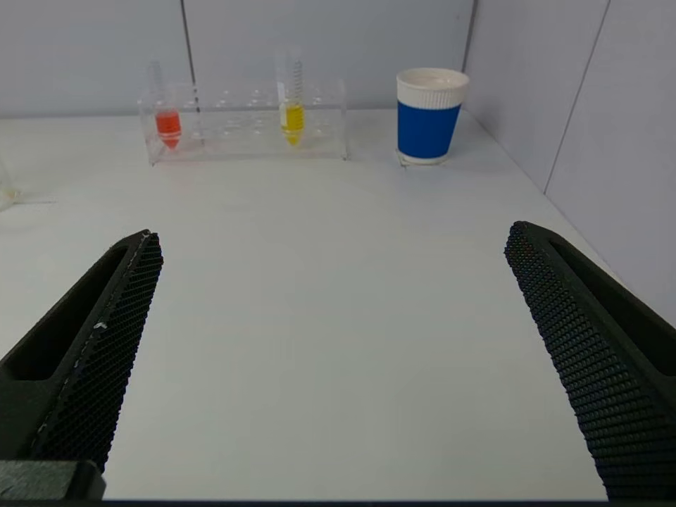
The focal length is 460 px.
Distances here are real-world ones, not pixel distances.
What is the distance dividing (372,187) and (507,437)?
29.7 cm

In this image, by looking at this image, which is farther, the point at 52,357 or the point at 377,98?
the point at 377,98

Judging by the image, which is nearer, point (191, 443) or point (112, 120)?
point (191, 443)

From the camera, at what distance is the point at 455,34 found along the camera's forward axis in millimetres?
666

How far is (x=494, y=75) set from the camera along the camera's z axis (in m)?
0.605

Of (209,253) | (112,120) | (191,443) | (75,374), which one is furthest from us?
(112,120)

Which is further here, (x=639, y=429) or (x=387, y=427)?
(x=387, y=427)

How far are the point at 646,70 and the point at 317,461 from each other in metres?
0.354

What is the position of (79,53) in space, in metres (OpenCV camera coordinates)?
(-0.367, -0.285, 0.623)

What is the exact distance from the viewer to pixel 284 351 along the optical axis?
307mm

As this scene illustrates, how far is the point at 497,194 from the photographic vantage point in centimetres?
48.9

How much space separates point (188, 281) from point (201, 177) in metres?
0.185

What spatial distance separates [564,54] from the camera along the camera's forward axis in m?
0.451

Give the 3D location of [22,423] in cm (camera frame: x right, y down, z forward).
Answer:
(-4.7, 2.5, 6.3)

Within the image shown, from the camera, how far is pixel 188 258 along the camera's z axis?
0.386m

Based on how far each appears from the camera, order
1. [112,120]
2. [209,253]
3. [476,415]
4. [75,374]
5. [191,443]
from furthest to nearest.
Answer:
[112,120], [209,253], [476,415], [191,443], [75,374]

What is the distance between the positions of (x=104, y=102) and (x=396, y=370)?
0.617 meters

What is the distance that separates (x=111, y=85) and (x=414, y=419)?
641 mm

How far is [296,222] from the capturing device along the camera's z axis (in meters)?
0.436

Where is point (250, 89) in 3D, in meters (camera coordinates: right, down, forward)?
(-0.132, -0.246, 0.678)

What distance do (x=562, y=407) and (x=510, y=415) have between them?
0.107ft

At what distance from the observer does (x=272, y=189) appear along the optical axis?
19.26 inches

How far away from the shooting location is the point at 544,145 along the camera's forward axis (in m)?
0.491
